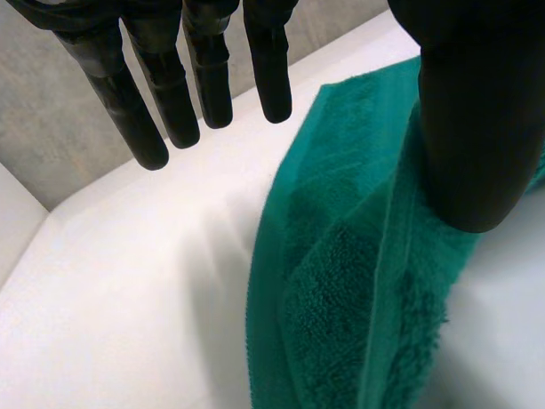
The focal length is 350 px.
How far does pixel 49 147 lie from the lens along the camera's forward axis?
1.885 ft

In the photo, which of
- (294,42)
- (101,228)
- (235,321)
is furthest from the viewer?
(294,42)

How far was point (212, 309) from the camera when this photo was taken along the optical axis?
0.190 meters

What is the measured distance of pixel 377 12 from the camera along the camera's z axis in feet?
2.143

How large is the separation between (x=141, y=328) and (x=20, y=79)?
1.696 ft

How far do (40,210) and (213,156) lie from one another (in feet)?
1.206

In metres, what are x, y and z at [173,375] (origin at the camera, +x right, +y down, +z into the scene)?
(-0.047, 0.082, 0.165)

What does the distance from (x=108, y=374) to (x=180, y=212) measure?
157mm

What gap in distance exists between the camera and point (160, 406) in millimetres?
154

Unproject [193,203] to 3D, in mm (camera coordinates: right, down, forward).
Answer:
(-73, -1, 322)

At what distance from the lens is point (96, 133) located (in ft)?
1.932

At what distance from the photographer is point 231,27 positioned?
58.8 centimetres

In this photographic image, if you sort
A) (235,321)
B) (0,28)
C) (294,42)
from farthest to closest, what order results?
(294,42) > (0,28) > (235,321)

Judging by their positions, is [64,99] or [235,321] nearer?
[235,321]

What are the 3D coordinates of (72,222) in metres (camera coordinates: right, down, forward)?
(-0.271, 0.025, 0.469)

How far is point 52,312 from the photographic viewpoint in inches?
11.00

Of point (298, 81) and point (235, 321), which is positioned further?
point (298, 81)

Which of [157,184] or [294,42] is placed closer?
[157,184]

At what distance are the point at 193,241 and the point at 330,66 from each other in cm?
36.2

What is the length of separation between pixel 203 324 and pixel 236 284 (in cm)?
2.9

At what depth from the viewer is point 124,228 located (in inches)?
13.96

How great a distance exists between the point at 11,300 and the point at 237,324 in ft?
1.001

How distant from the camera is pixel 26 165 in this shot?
0.575m
